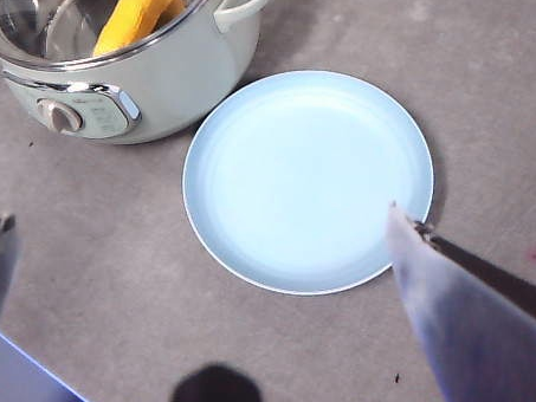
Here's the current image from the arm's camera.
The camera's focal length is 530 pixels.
Lining my fingers up with the plate at x=297, y=168 takes a sideways move of 0.08 m right.
The distance from the camera to the plate at x=297, y=168 is 0.45 m.
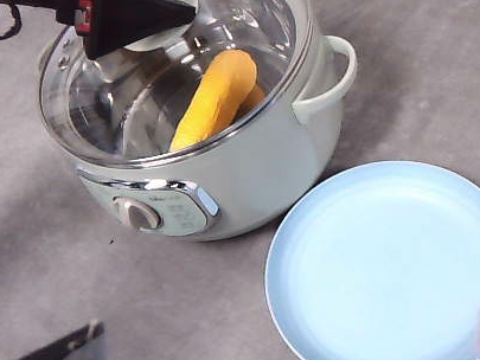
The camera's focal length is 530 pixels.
Lining my fingers up with the lid at x=113, y=109 takes a sideways move of 0.17 m left.
The distance from the camera to the plate at x=389, y=258 is 0.44 m.
